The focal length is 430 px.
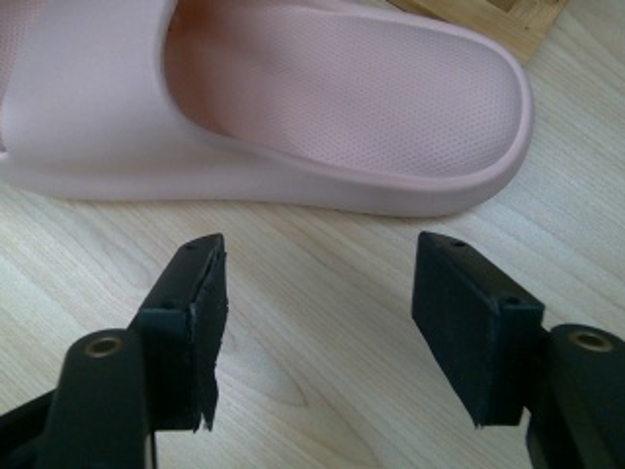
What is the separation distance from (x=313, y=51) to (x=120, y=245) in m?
0.13

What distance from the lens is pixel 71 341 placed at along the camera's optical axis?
191 millimetres

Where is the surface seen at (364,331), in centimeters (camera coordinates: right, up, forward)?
(2.3, -4.4, 19.3)

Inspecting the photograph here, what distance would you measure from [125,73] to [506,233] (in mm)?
173

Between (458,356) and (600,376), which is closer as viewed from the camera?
(600,376)

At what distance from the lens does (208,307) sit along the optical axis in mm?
81

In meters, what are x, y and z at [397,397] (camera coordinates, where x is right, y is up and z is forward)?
(0.037, -0.072, 0.189)

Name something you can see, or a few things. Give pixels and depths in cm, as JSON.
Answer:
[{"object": "pink sandal", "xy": [264, 108], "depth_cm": 18.3}]

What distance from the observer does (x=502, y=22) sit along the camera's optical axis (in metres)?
0.21

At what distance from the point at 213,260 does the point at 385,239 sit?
0.400 feet

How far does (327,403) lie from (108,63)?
0.520ft

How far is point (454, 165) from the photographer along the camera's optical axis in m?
0.18

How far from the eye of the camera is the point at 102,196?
0.19 m

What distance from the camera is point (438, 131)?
179 mm

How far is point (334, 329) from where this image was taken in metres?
0.19

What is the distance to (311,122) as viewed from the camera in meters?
0.18

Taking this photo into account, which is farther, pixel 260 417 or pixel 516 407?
pixel 260 417

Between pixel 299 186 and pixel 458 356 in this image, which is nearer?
pixel 458 356
